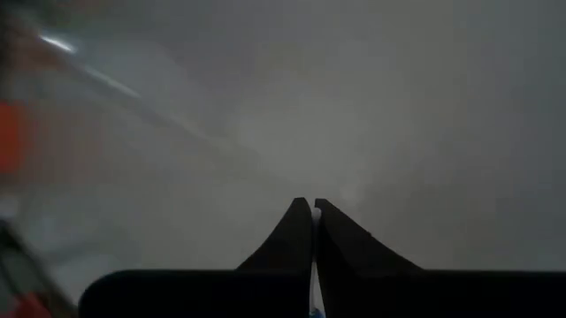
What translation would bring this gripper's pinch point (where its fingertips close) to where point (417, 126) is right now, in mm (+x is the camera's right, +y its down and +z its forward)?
(68, -38, 61)

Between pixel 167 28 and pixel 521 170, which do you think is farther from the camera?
pixel 167 28

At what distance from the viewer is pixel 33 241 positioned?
0.392 m

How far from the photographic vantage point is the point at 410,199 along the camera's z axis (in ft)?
0.559

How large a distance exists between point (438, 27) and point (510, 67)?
0.044 metres

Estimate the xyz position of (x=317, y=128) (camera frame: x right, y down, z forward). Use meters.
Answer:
(0.022, -0.022, 0.200)

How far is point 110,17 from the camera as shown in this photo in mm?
324

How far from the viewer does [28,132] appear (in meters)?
0.411

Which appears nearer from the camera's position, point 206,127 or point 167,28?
point 206,127

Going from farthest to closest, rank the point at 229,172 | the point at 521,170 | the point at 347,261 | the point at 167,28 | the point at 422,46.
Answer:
the point at 167,28 > the point at 229,172 > the point at 422,46 > the point at 521,170 > the point at 347,261

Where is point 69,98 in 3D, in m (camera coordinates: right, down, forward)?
(-0.275, -0.078, 0.362)

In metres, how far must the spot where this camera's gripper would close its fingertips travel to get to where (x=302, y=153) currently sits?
0.099

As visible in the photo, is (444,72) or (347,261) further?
(444,72)

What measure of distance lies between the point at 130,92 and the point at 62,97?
0.143 m

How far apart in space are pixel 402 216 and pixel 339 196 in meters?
0.041

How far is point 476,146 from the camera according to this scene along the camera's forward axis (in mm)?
156

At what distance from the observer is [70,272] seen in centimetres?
34.7

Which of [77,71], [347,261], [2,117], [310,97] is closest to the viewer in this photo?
[347,261]

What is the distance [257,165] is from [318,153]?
51mm

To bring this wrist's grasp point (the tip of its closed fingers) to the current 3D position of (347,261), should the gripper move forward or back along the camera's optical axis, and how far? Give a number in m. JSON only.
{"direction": "back", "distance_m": 0.047}

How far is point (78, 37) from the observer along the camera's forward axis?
1.165ft

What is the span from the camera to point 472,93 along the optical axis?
0.157 metres

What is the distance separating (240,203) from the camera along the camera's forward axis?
0.229 metres

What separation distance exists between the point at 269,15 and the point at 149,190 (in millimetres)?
198

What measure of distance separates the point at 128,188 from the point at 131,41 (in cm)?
15.8

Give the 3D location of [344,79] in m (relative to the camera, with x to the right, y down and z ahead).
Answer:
(0.039, -0.054, 0.192)

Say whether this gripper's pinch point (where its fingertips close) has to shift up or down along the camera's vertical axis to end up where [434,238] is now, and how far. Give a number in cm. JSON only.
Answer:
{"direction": "down", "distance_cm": 2.6}
